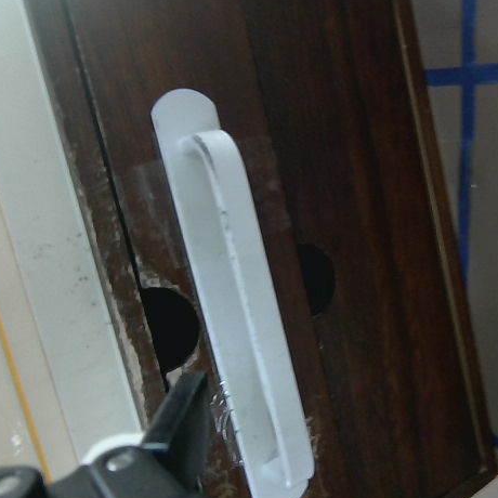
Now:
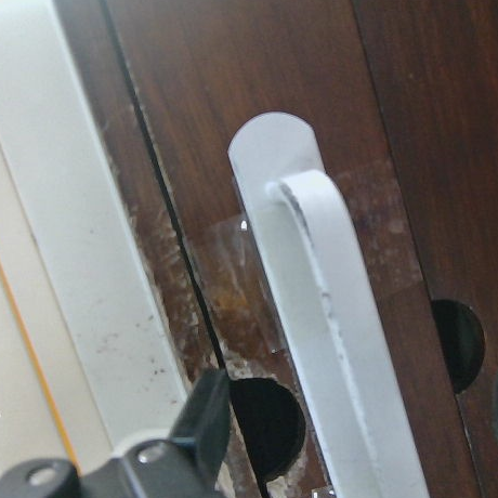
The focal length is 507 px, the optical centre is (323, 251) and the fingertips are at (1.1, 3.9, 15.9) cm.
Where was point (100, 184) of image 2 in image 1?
[44, 125]
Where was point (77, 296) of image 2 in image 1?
[19, 211]
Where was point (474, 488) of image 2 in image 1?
[325, 388]
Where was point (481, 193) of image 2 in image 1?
[334, 170]
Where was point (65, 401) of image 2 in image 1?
[3, 295]
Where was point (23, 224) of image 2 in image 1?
out of view
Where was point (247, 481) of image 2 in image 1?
[152, 367]
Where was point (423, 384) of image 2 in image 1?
[290, 305]
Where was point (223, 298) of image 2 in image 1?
[141, 222]
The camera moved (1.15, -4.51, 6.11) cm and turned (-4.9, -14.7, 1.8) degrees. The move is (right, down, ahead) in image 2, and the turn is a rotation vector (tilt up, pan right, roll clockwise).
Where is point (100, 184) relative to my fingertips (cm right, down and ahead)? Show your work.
Same point in image 1: (44, 125)
Lens distortion: small
With the camera's turn undone = (44, 125) rotated by (4.9, 14.7, -1.8) degrees = (187, 99)
Shift in x = 187 - 100 = 87 px
Pixels from centre = 187 - 323 = -136 px
Depth = (focal length × move right - pixels from centre × move ahead) / shift = (507 × 1.15 - (-136) × 6.11) / 87 = (583.05 - (-830.96)) / 87 = 1414.01 / 87 = 16.3 cm
Right of the camera = (x - centre x) × depth / focal length = (100 - 323) × 16.3 / 507 = -7.2 cm
Down from the camera = (y - centre y) × depth / focal length = (184 - 251) × 16.3 / 507 = -2.2 cm
Offset = (right, down, depth) - fingertips = (-7.2, -2.2, 16.3) - (1.1, 3.9, 15.9) = (-8.3, -6.1, 0.4) cm
Is that point where the fingertips would close? no
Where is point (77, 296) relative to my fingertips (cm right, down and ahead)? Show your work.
Same point in image 1: (19, 211)
Lens distortion: small
With the camera's turn undone = (19, 211) rotated by (4.9, 14.7, -1.8) degrees = (172, 180)
Shift in y = 180 - 296 = -116 px
Pixels from centre = 180 - 251 = -71 px
Depth = (focal length × move down - pixels from centre × move ahead) / shift = (507 × (-4.51) - (-71) × 6.11) / (-116) = (-2286.57 - (-433.81)) / (-116) = -1852.76 / (-116) = 16.0 cm
Right of the camera = (x - centre x) × depth / focal length = (77 - 323) × 16.0 / 507 = -7.8 cm
Down from the camera = (y - centre y) × depth / focal length = (296 - 251) × 16.0 / 507 = 1.4 cm
Offset = (right, down, depth) - fingertips = (-7.8, 1.4, 16.0) - (1.1, 3.9, 15.9) = (-8.9, -2.5, 0.1) cm
Is that point where the fingertips would close? no
